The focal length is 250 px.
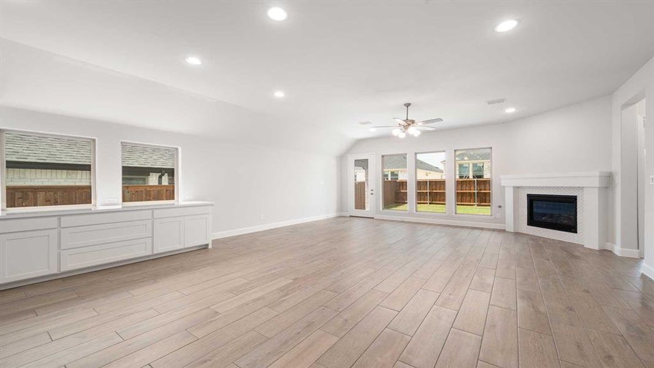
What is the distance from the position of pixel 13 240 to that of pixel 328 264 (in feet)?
12.4

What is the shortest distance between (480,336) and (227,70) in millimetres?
4007

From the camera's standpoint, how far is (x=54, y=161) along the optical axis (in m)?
3.92

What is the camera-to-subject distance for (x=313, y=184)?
27.7 ft

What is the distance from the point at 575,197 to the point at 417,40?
16.3 feet

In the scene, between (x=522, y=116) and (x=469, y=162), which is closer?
(x=522, y=116)

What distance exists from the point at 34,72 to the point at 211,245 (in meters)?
3.38

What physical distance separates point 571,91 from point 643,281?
10.2 feet

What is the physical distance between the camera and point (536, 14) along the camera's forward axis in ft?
7.70

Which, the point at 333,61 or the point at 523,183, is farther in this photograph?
the point at 523,183

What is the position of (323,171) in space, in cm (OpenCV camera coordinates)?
(-11, -44, 889)

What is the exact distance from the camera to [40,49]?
2.86 meters

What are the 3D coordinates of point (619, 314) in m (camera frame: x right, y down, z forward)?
(2.60, 1.16, 2.26)

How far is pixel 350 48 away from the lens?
115 inches

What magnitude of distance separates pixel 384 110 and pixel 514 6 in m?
3.19

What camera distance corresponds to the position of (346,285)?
2.96 m

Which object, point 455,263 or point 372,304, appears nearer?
point 372,304

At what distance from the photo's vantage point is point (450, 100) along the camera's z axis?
4.74 m

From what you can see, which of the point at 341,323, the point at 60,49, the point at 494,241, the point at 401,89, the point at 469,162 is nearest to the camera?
the point at 341,323

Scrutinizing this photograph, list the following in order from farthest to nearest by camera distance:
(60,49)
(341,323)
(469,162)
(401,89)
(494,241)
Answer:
(469,162)
(494,241)
(401,89)
(60,49)
(341,323)

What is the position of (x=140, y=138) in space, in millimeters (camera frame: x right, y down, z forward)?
(-3408, -821, 4648)

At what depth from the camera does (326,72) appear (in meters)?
3.57

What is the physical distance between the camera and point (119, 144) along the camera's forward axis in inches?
173
